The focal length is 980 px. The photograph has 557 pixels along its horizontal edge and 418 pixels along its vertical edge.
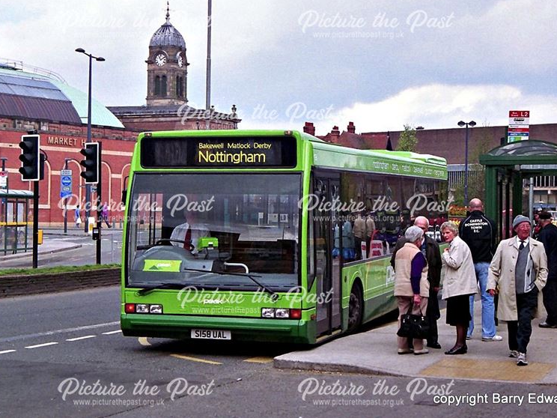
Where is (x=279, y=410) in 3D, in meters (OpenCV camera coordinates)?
(0.01, 1.89, 9.21)

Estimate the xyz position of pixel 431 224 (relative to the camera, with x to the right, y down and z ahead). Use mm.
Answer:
(2893, 290, 18616)

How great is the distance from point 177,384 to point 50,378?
154 cm

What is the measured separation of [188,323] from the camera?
12564 mm

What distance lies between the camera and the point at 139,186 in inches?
514

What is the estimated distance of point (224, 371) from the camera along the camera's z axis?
11.7 metres

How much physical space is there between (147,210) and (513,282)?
4763 millimetres

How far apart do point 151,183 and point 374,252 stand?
425 cm

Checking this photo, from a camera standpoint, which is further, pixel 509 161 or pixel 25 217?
pixel 25 217

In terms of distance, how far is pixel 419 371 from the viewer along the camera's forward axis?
11.1 m

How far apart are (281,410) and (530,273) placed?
3.77 meters

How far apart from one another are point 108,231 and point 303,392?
62.1 meters

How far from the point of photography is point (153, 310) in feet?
41.7

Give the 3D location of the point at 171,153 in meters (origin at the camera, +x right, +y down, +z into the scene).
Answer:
(-1.43, -0.74, 13.10)

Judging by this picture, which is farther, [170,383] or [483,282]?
[483,282]

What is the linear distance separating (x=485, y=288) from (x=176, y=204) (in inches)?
172

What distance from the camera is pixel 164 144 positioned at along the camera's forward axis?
13.1 meters

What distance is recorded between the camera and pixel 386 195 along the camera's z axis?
53.5ft

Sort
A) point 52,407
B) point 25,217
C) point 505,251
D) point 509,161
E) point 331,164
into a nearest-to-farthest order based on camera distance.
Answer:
point 52,407
point 505,251
point 331,164
point 509,161
point 25,217

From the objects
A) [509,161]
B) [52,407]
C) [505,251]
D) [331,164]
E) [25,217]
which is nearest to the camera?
[52,407]

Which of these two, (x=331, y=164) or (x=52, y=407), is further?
(x=331, y=164)

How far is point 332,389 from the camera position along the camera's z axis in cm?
1027

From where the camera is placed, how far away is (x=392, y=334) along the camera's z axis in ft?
47.5
